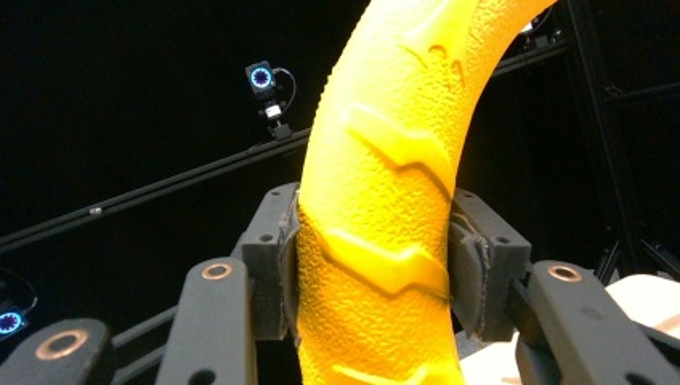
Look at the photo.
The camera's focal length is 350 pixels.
Input: Find the distance between point (36, 90) and the camera. Tell me briefly.
Output: Estimated at 94.2 cm.
Input: Which has the lower depth value, point (448, 72) or point (162, 210)? Tell me briefly.
Output: Point (448, 72).
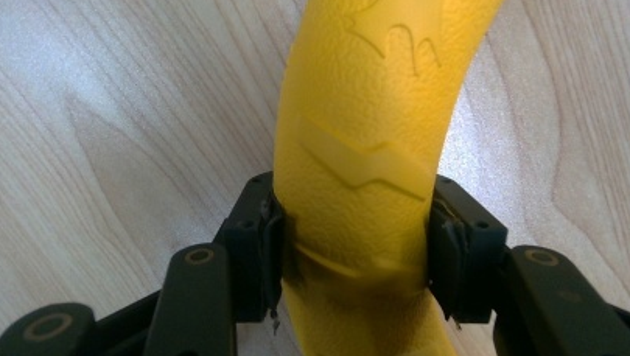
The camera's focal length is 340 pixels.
Input: Find the distance between point (49, 123) and the camera. Tell me briefly.
Output: Estimated at 10.9 cm.
Input: Which has the lower depth value, point (459, 294) or point (573, 235)? Tell me briefly.
Output: Point (459, 294).
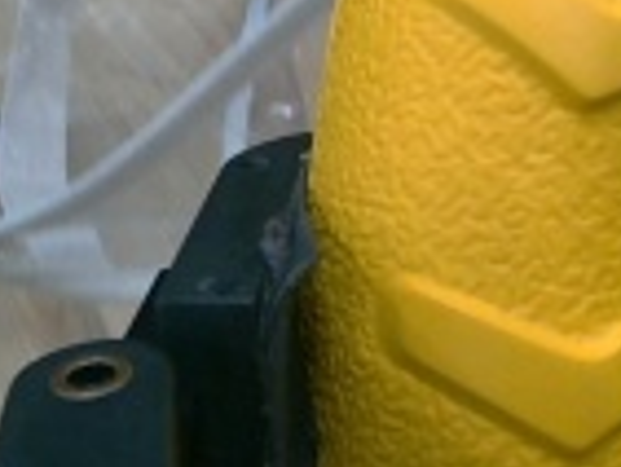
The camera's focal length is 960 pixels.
Input: Find the distance between point (565, 253) and the camera. Tell me briefly.
Output: Estimated at 7.5 cm.
Input: Which has the lower depth value, point (429, 363) or point (41, 231)? Tell me briefly.
Output: Point (429, 363).
